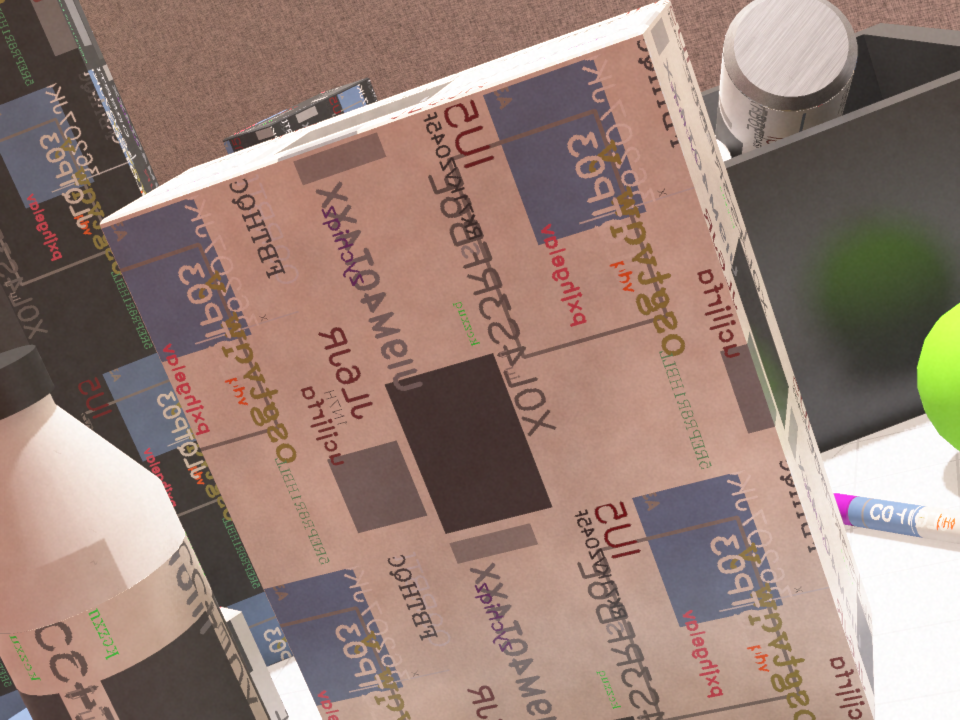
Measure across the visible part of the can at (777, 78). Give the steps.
Actual size ≈ 5.0 cm
Edges: (721, 73), (849, 85)
Size in the image = √((849 - 721)² + (85 - 73)²) = 129 px
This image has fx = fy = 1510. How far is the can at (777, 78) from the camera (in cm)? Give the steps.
Distance from the camera = focal length · actual size / size in the image = 1510 · 5.0 / 129 = 58.5 cm
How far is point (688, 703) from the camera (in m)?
0.420
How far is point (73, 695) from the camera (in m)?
0.422
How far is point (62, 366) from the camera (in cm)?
55.7
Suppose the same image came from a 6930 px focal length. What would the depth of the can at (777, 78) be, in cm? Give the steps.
Distance from the camera = focal length · actual size / size in the image = 6930 · 5.0 / 129 = 268.6 cm
